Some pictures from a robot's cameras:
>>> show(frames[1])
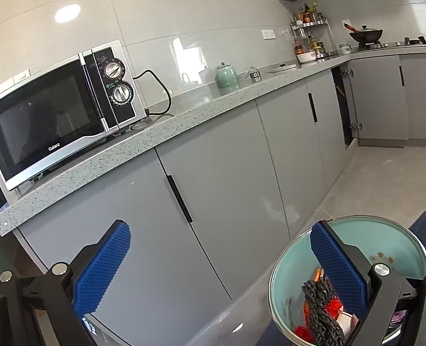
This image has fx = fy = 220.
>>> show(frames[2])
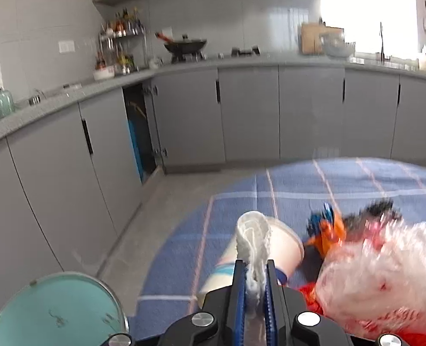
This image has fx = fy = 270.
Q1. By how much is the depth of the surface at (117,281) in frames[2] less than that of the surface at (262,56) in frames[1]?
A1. 51.9 centimeters.

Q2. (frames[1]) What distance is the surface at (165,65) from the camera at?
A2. 113.3 centimeters.

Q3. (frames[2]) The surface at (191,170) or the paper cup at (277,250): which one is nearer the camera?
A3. The paper cup at (277,250).

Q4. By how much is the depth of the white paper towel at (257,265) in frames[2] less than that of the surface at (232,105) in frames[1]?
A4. 53.6 centimeters.

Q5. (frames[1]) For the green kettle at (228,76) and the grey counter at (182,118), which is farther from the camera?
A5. The green kettle.

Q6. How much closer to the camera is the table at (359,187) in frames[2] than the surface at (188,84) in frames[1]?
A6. 85.6 centimeters.

